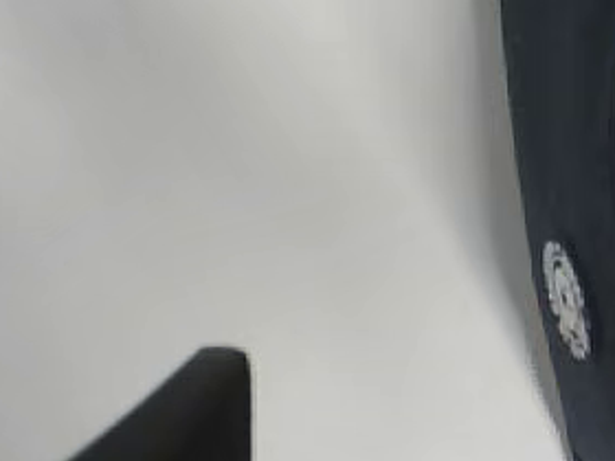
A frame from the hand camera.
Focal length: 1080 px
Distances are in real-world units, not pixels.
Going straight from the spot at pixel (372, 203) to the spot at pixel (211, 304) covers 6.6cm.
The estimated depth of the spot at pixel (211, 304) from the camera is 39.5cm.
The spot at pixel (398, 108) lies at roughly 38.9cm from the camera.
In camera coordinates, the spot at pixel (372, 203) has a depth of 38.8cm.
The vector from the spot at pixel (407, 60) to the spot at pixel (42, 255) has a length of 14.7cm.
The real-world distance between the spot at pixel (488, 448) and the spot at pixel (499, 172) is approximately 9.6cm.
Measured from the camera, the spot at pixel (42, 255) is 40.4cm away.
